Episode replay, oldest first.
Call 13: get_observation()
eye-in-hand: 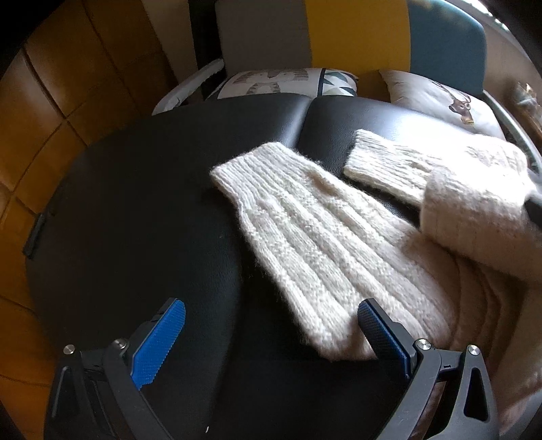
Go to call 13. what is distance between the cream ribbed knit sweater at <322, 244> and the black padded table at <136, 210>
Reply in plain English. The distance of the cream ribbed knit sweater at <322, 244> from the black padded table at <136, 210> is about 8.8 in.
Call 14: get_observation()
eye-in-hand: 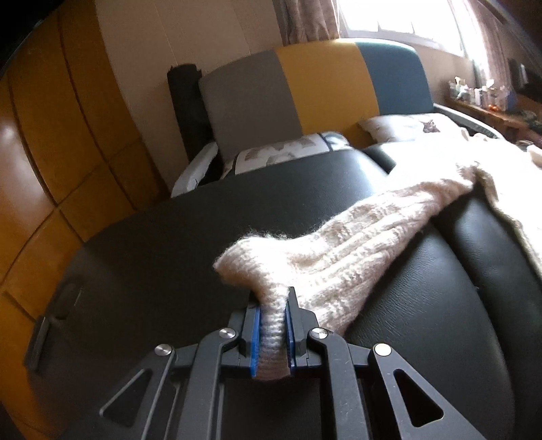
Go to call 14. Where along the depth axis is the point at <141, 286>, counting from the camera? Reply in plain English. The depth of the point at <141, 286> is 11.0 in.
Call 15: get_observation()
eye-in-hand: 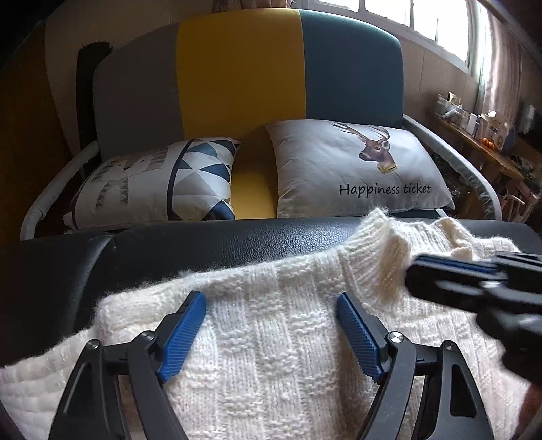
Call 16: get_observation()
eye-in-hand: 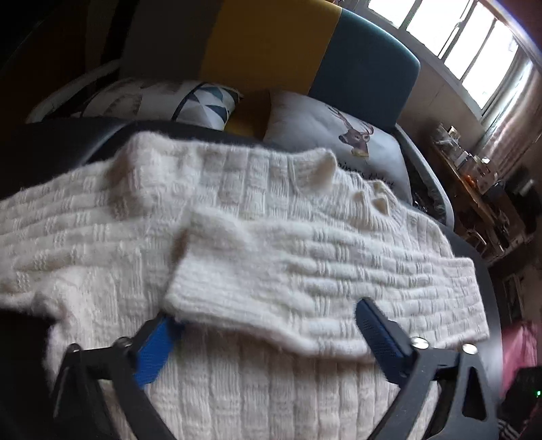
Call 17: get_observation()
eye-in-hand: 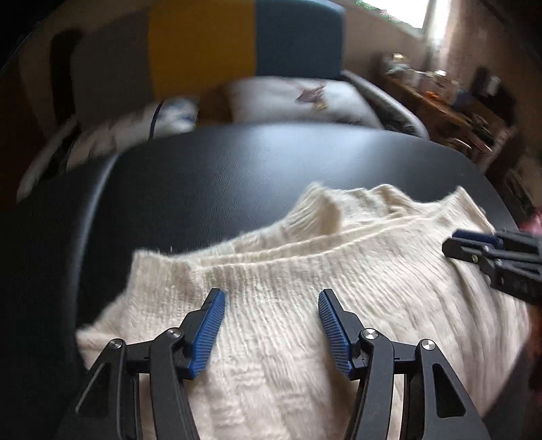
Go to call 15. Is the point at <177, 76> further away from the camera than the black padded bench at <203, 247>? yep
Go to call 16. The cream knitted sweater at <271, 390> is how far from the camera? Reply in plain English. The estimated depth of the cream knitted sweater at <271, 390> from the camera is 3.8 in.
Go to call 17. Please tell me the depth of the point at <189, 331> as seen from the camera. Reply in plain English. From where the picture was taken, the point at <189, 331> is about 3.1 in away.
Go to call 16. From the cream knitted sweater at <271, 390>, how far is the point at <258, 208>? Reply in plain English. The actual distance between the cream knitted sweater at <271, 390> and the point at <258, 208> is close to 5.0 in.
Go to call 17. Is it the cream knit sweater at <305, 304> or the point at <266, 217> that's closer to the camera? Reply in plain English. Comparing the cream knit sweater at <305, 304> and the point at <266, 217>, the smaller distance from the camera belongs to the cream knit sweater at <305, 304>.
